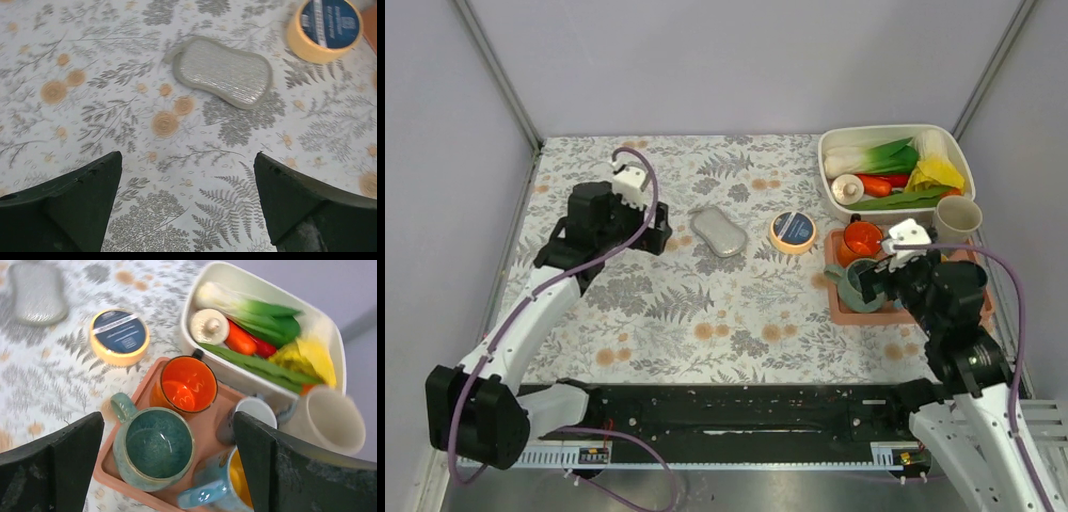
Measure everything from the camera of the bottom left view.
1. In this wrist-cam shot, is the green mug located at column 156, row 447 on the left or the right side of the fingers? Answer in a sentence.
Relative to my fingers, the green mug located at column 156, row 447 is on my left.
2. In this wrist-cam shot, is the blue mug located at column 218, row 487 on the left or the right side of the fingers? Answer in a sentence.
Relative to my fingers, the blue mug located at column 218, row 487 is on my right.
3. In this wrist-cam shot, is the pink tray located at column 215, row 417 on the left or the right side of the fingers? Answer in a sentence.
Relative to my fingers, the pink tray located at column 215, row 417 is on my right.
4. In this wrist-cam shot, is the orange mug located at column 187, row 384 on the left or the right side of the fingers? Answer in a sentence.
Relative to my fingers, the orange mug located at column 187, row 384 is on my right.
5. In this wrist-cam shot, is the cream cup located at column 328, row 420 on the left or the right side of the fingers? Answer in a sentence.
Relative to my fingers, the cream cup located at column 328, row 420 is on my right.
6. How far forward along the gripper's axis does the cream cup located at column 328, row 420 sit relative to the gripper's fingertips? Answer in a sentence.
The approach depth from the fingertips to the cream cup located at column 328, row 420 is about 3.9 inches.
